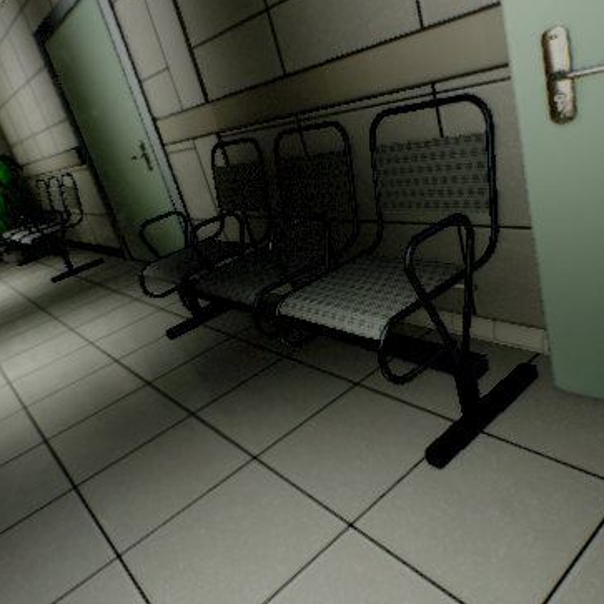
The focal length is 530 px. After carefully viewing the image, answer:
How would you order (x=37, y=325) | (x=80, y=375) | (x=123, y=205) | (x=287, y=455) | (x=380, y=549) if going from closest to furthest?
(x=380, y=549), (x=287, y=455), (x=80, y=375), (x=37, y=325), (x=123, y=205)

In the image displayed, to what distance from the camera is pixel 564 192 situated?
1379 mm

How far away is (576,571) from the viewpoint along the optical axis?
1.16 metres

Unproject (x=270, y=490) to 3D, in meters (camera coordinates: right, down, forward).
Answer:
(-0.10, 0.59, 1.69)

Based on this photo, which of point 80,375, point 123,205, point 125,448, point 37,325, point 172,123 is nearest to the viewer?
point 125,448

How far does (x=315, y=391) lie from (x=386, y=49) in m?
1.31

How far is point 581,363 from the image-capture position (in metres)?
1.58

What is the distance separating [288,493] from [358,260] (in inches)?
34.1

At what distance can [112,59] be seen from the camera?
146 inches

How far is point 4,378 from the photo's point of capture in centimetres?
331

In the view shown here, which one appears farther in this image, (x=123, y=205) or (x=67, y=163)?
(x=67, y=163)

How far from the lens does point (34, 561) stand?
171 centimetres

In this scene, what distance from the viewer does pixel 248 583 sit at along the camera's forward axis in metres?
1.40

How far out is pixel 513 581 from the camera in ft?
3.90

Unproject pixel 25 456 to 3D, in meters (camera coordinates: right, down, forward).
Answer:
(-1.18, 0.66, 2.34)

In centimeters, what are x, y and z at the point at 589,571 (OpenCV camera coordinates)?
(63, 58, 116)

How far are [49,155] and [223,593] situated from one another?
6.12m

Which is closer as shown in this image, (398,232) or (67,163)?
(398,232)

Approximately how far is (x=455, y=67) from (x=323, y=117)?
768 millimetres

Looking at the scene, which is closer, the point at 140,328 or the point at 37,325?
the point at 140,328

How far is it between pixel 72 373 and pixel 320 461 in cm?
190

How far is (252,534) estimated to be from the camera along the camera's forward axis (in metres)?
1.55
